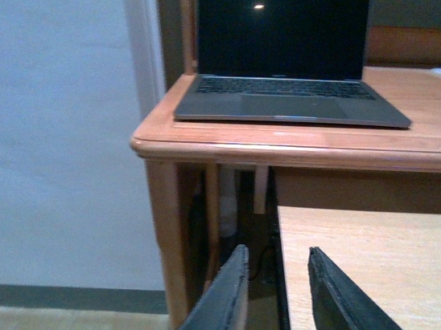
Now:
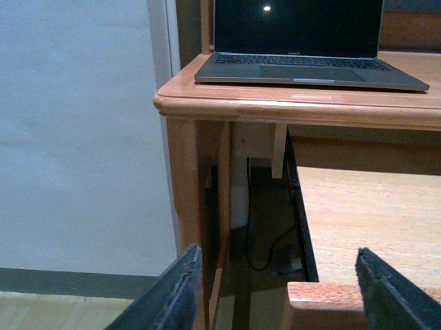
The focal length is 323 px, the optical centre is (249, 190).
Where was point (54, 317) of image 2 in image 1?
out of view
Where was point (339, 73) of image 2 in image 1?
[322, 106]
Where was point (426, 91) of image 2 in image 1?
[408, 127]
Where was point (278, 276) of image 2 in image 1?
[268, 285]
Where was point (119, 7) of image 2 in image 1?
[99, 27]
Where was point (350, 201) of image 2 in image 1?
[330, 248]
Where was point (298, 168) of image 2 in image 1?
[280, 208]
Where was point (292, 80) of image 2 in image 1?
[273, 117]
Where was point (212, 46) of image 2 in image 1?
[195, 64]
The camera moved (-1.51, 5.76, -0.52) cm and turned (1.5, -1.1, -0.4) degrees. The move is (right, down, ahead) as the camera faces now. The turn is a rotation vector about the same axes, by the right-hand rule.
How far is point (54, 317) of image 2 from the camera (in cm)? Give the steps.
Same point in image 1: out of view, so can't triangulate
Depth ~ 89.1 cm
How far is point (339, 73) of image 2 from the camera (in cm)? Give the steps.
Same point in image 1: (322, 106)
Lens distortion: small
Corrected for the turn = (322, 106) rotated by (-1.5, 1.1, 0.4) degrees = (329, 115)
Parallax in y = 115 - 73 = 42 px
Pixels from centre = 115 - 190 = -75 px
Depth = (focal length * move down - pixels from centre * move ahead) / parallax = (323 * 5.76 - (-75) * (-0.52)) / 42 = (1860.48 - 39) / 42 = 1821.48 / 42 = 43.4 cm
